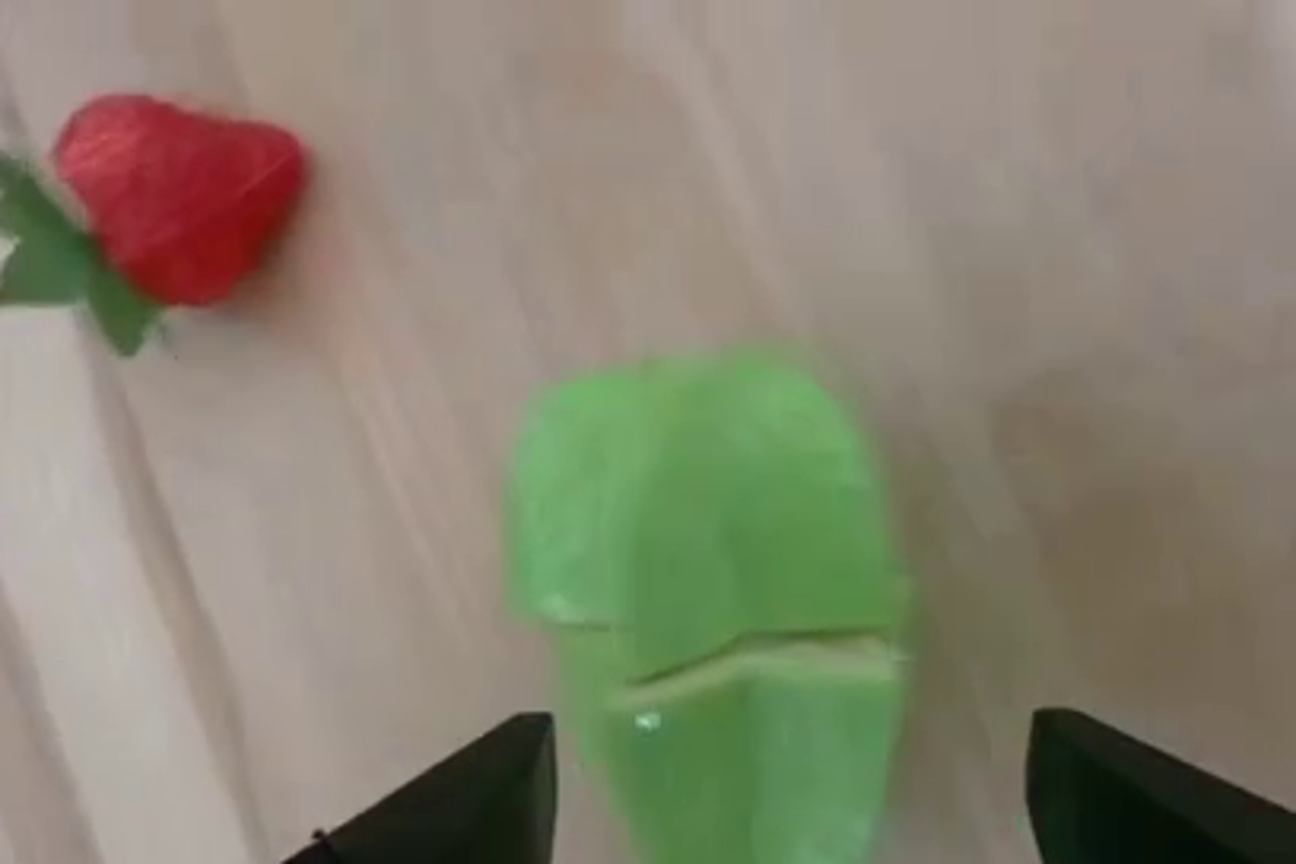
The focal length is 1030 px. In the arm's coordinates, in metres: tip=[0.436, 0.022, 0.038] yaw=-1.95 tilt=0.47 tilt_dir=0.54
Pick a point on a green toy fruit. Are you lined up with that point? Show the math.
Green toy fruit: at (703, 636)
Going straight down, the gripper lands at: (794, 748)
Gap right in the picture ≈ -0.009 m
Gap up in the picture ≈ 0.012 m
Picture right, in the arm's axes = (cos(yaw), sin(yaw)) = (cos(-1.95), sin(-1.95)) = (-0.370, -0.929)
Picture up, in the arm's axes = (-sin(yaw), cos(yaw)) = (0.929, -0.370)
Move = gap right × picture right + gap up × picture up = -0.009 × (-0.370, -0.929) + 0.012 × (0.929, -0.370) = (0.014, 0.004) m
Target = tip + move = (0.436, 0.022) + (0.014, 0.004) = (0.450, 0.026) m
Length of the move = √(0.014² + 0.004²) = 0.015 m
Lined up (within 0.02 m)? 0.015 < 0.02, so yes
